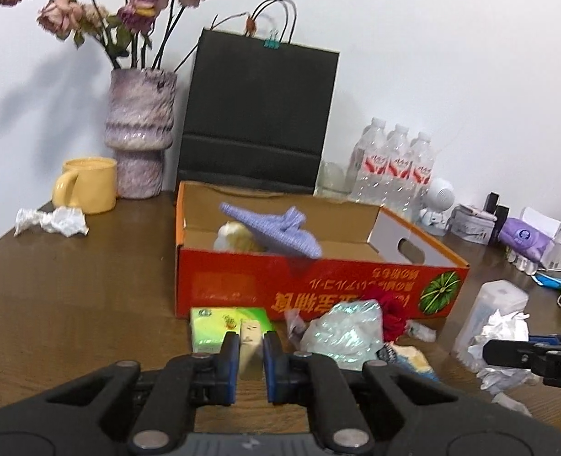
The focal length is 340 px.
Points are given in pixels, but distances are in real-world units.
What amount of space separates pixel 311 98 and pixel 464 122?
46.2cm

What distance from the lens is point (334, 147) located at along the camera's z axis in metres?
0.74

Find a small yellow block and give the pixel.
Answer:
[250, 341]

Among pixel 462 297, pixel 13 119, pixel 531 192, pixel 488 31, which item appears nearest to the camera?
pixel 462 297

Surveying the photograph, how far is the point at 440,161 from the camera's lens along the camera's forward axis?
795mm

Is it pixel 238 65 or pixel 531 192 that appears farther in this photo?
pixel 531 192

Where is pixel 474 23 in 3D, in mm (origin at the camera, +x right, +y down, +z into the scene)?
(522, -549, 675)

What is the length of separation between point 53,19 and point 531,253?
100.8 centimetres

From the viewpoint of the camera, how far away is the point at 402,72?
0.70 meters

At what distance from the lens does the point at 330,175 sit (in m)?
0.73

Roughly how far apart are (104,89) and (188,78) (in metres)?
0.18

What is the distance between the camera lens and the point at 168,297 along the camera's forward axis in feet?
1.04

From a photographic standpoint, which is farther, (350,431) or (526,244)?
(526,244)

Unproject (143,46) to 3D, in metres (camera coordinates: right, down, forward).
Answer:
(-0.221, -0.311, 0.483)

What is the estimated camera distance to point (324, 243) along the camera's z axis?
1.780 ft

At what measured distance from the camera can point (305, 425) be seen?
20.3 centimetres

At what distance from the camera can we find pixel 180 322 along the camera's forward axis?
0.28m

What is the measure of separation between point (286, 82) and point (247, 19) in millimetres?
157
